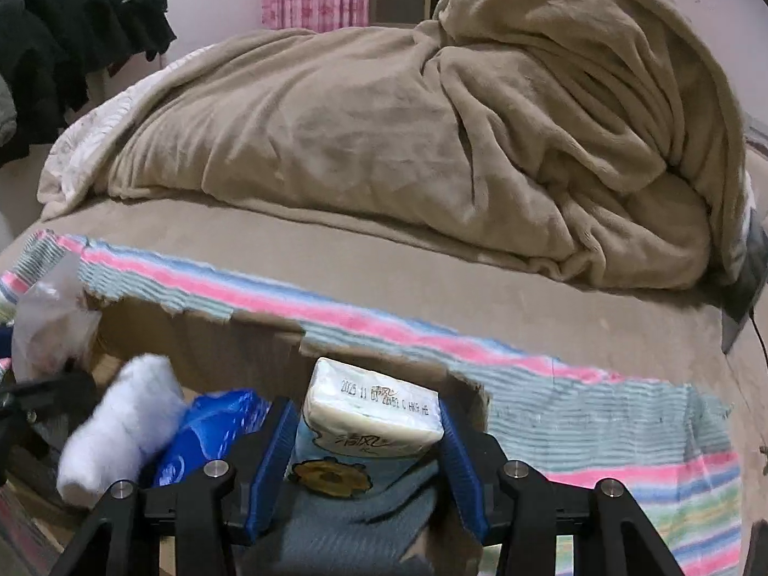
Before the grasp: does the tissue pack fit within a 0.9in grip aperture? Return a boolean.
false
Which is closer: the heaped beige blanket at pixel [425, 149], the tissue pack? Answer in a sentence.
The nearer one is the tissue pack.
